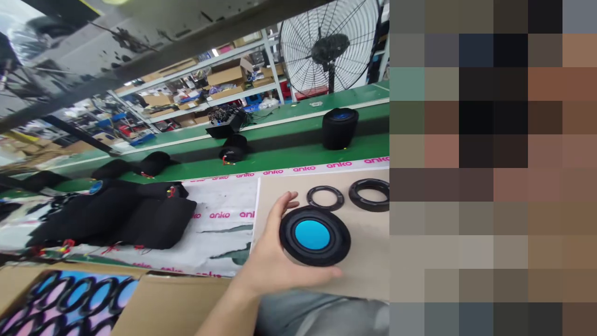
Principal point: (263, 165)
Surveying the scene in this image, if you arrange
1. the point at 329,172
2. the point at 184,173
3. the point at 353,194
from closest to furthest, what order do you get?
1. the point at 353,194
2. the point at 329,172
3. the point at 184,173

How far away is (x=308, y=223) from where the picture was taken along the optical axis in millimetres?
184

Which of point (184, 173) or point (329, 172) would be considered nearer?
point (329, 172)

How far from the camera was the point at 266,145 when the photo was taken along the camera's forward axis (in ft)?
1.870

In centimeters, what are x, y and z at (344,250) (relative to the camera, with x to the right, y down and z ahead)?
(9.2, 12.7, 16.5)

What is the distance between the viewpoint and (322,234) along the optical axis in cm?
17.3

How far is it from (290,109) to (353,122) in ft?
1.787

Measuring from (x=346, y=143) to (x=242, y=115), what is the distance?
59.5 cm

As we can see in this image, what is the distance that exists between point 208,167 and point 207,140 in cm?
27.5

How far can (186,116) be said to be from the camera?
2404mm

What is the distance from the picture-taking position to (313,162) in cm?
49.4

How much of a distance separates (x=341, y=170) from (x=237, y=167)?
0.373 meters

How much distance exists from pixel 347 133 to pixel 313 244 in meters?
0.399

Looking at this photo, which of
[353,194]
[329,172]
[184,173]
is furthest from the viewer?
[184,173]

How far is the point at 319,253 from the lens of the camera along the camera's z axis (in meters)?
0.165

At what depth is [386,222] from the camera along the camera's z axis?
27.1 centimetres

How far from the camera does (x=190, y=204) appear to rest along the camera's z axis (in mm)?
415

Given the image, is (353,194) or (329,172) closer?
(353,194)

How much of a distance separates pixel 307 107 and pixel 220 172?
65.1cm

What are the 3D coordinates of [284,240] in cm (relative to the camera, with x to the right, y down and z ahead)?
(2.8, 12.5, 18.4)

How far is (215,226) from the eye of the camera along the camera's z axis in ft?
1.229

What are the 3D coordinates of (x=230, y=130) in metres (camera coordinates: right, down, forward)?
(-0.161, -0.237, 0.729)
